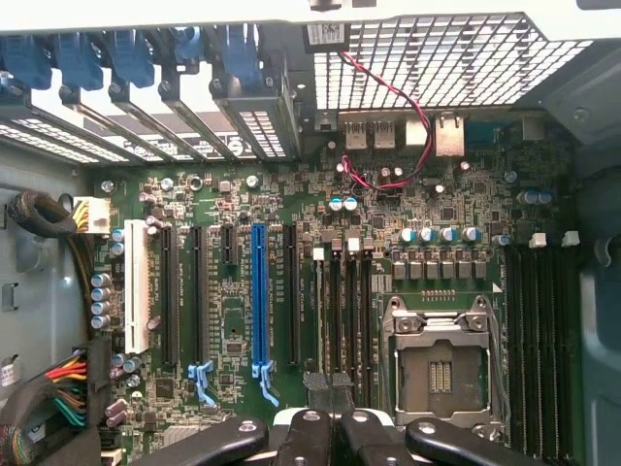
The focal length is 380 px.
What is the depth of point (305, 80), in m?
0.179
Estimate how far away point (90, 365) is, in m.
0.236
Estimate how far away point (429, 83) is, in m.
0.186
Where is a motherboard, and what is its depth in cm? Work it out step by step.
Position in the image: (259, 277)
Endpoints: (100, 297), (512, 288)
Apparent size = sqrt((512 - 100)^2 + (297 - 288)^2) = 412 px
Real size: about 27.2 cm
Distance = focal length * real size / apparent size = 380 * 27.2 / 412 = 25.1 cm
